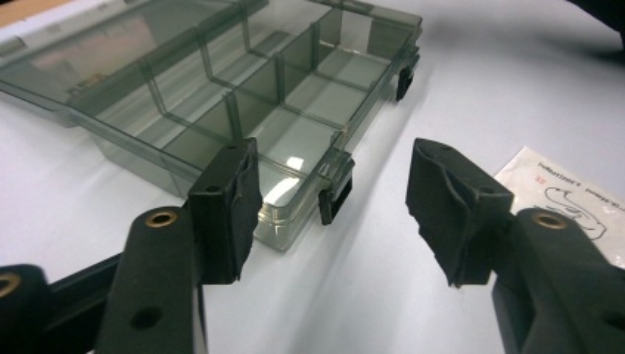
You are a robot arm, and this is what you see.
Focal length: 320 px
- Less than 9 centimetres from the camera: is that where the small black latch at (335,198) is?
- no
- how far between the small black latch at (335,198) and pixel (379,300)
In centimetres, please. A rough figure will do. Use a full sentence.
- The segment joining the small black latch at (335,198) and pixel (379,300) has a length of 5 centimetres.
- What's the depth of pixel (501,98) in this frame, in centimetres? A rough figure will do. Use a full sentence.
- Judging by eye, pixel (501,98) is 25 centimetres from the camera.
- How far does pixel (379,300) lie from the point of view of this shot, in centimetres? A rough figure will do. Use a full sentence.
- In camera coordinates, pixel (379,300) has a depth of 14 centimetres.
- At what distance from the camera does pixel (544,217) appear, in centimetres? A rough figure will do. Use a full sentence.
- The depth of pixel (544,217) is 7 centimetres.
